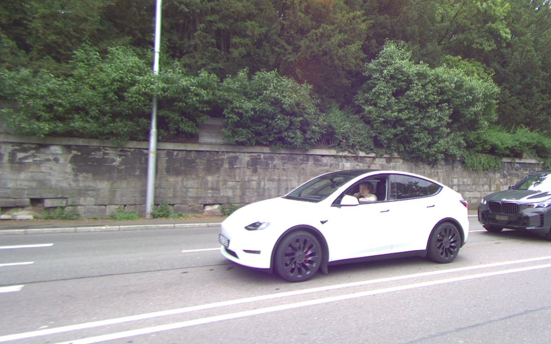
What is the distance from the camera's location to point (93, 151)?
35.4 ft

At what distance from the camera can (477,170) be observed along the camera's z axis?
16.4 m

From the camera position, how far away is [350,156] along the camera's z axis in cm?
1374

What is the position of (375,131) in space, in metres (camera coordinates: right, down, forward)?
(4.07, -1.59, 13.93)

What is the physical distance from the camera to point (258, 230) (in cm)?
482

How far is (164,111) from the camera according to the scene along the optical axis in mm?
10967

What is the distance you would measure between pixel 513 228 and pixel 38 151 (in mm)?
13628

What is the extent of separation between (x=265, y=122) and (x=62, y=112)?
593cm

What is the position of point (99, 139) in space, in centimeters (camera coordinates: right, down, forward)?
(-510, -91, 1075)

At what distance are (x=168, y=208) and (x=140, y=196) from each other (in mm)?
887

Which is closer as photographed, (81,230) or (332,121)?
(81,230)

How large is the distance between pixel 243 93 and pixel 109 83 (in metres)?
3.96

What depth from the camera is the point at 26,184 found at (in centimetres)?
1015

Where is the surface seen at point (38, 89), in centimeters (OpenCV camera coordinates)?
(-615, -208, 977)

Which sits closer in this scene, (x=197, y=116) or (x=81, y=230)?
(x=81, y=230)

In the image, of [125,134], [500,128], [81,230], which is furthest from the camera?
[500,128]

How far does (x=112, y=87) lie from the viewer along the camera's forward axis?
10381 mm

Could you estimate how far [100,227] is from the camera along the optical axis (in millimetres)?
9248

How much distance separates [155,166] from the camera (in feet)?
37.1

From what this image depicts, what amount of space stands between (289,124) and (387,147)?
15.0 ft

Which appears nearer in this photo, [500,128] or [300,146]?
[300,146]

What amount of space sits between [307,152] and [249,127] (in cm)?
246

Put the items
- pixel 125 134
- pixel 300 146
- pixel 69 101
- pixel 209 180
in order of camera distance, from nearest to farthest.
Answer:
1. pixel 69 101
2. pixel 125 134
3. pixel 209 180
4. pixel 300 146
